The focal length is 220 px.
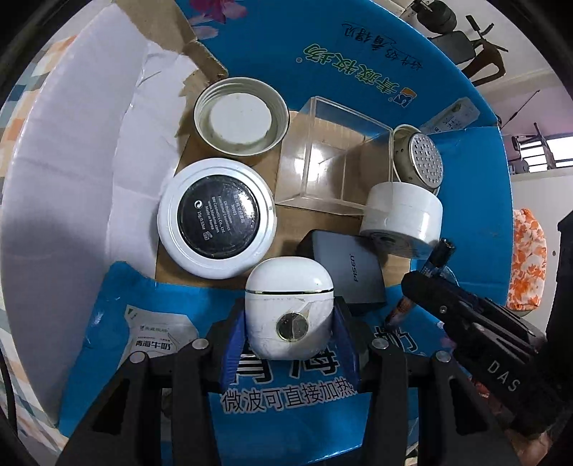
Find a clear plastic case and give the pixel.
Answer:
(329,161)

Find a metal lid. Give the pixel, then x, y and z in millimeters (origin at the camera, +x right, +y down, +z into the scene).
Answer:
[241,119], at (-30, -82, 127)

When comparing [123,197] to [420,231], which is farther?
[420,231]

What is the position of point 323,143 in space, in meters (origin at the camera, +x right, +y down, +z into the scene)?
(0.031, -0.086, 0.171)

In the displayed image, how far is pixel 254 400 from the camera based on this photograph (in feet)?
0.276

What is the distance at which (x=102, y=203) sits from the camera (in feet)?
0.291

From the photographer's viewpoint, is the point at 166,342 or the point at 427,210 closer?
the point at 166,342

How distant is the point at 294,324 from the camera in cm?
9.6

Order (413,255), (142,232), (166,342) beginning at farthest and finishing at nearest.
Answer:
(413,255)
(142,232)
(166,342)

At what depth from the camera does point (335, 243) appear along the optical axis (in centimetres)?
14.4

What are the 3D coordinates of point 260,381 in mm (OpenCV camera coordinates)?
(-13, 70, 95)

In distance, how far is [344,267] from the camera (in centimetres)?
13.9

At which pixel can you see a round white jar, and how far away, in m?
[216, 222], 0.122 m

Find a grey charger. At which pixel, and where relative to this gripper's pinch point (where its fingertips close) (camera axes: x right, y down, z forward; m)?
[347,272], offset (0.040, -0.016, 0.008)

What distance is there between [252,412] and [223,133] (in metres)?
0.157

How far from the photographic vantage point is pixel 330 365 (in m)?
0.113

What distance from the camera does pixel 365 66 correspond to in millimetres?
116

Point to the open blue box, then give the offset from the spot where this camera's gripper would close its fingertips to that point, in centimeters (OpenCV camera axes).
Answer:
(358, 72), offset (5.5, -16.5, -0.8)

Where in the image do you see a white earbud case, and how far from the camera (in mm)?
(289, 304), 98 mm

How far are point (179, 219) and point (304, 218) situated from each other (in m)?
0.095

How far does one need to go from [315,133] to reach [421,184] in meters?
0.096

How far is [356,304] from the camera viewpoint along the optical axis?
133 mm

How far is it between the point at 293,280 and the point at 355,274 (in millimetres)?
58
